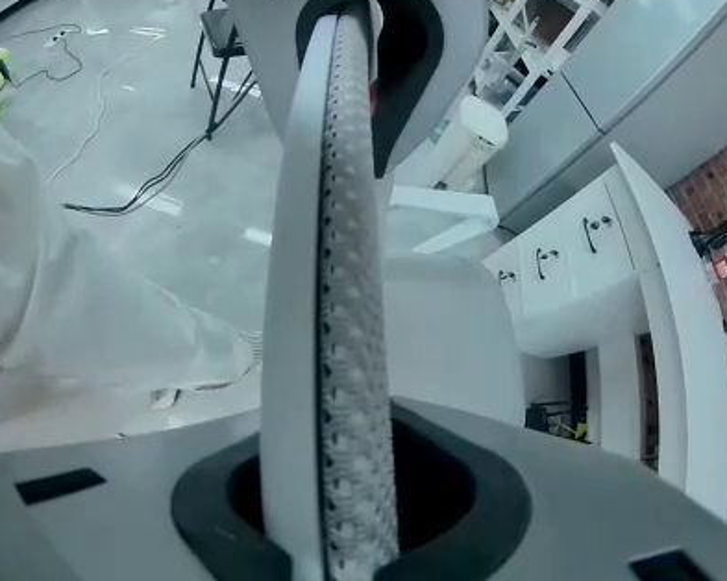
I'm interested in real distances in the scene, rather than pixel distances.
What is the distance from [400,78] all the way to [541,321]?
0.903m

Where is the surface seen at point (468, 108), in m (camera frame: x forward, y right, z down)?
(0.964, 0.443, -0.744)

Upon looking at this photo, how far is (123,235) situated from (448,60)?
1099 millimetres

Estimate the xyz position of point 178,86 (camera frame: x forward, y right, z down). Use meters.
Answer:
(1.014, -0.936, -1.004)

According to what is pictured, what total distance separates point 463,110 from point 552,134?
402 millimetres

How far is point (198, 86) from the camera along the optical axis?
1049 millimetres

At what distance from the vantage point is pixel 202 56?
43.18 inches

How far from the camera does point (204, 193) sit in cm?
90.8

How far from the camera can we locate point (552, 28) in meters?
1.349

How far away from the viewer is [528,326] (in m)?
0.852

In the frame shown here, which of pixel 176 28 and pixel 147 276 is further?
pixel 176 28

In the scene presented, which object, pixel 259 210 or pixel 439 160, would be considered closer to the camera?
pixel 259 210

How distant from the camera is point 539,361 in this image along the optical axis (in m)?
1.126

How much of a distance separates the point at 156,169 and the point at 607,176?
1.528 meters

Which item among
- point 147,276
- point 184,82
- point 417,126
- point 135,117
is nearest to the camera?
point 417,126

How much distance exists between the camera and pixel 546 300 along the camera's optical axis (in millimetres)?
741

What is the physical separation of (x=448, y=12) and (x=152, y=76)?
1.759 meters

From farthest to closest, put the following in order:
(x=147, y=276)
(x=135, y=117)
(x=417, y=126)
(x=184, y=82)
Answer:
(x=184, y=82), (x=135, y=117), (x=147, y=276), (x=417, y=126)

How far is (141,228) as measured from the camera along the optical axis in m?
0.795

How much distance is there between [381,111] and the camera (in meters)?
0.119

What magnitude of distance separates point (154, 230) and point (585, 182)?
1654mm

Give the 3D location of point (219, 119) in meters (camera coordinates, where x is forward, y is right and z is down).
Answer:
(1.020, -0.652, -0.757)
